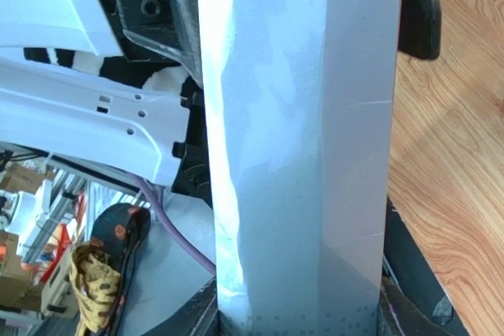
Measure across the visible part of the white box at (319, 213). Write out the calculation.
Physical size ≈ 3.3 cm
Endpoints: (215, 213), (384, 213)
Size in the image = 384 − 215 = 169 px
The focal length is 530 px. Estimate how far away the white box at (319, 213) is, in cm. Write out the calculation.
Distance from the camera = focal length × physical size / size in the image = 530 × 3.3 / 169 = 10.3 cm
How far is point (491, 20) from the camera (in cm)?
42.9
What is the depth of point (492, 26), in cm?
42.6
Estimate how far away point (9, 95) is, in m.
0.39
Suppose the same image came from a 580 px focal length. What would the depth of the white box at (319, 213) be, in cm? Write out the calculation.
Distance from the camera = focal length × physical size / size in the image = 580 × 3.3 / 169 = 11.3 cm
